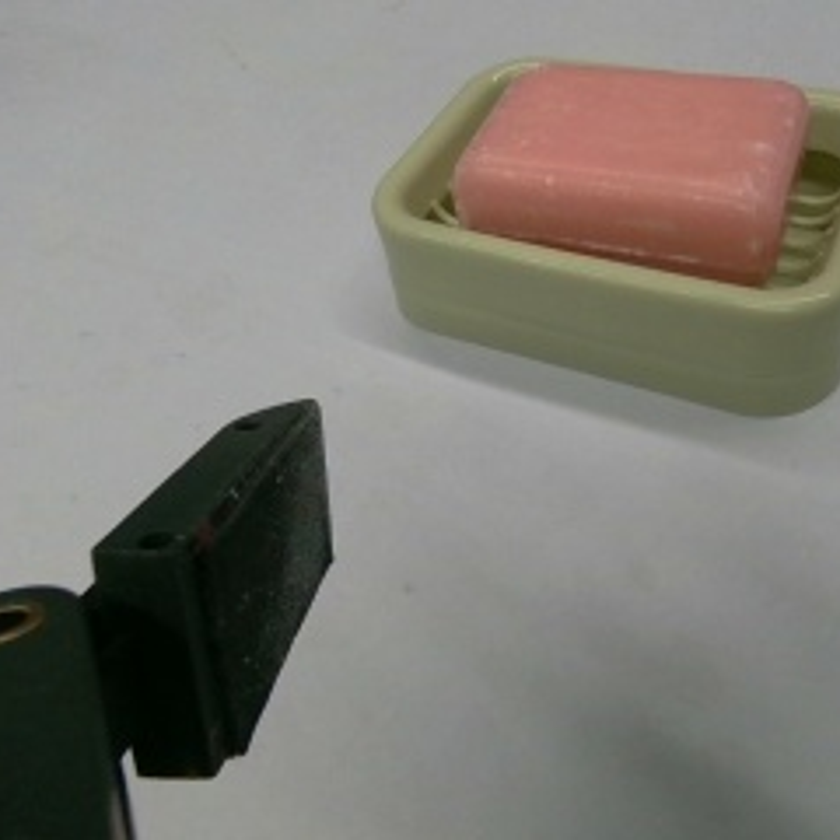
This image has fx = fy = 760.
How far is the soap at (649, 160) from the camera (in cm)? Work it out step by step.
Real span ~ 7.4 cm
Edge pixels: (481, 126), (789, 189)
Span in the image = sqrt((789 - 481)**2 + (189 - 126)**2) = 314 px
Distance from the camera = focal length * real span / span in the image = 760 * 7.4 / 314 = 17.9 cm
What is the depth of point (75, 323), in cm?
23.5
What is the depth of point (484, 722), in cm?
14.6
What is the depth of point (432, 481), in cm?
18.1
